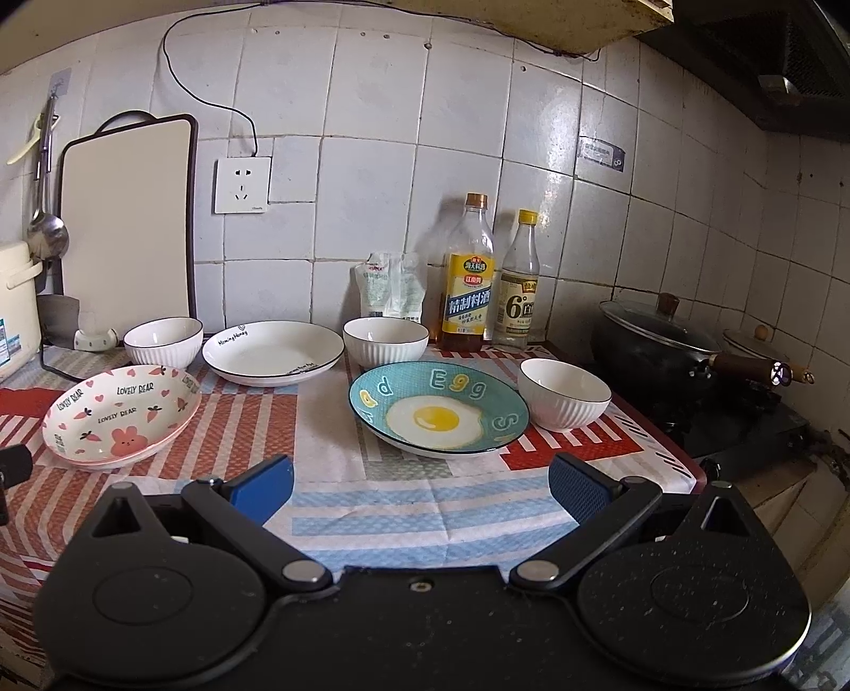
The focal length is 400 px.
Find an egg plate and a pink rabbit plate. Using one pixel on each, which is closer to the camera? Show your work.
Egg plate: pixel (429, 409), depth ≈ 45.7 cm
Pink rabbit plate: pixel (116, 418), depth ≈ 34.7 cm
Depths: 34.7 < 45.7
Closer to the camera: pink rabbit plate
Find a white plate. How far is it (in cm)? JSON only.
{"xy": [261, 353], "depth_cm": 54.9}
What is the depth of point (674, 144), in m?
0.649
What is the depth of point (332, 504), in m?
0.310
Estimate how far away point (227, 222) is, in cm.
54.5
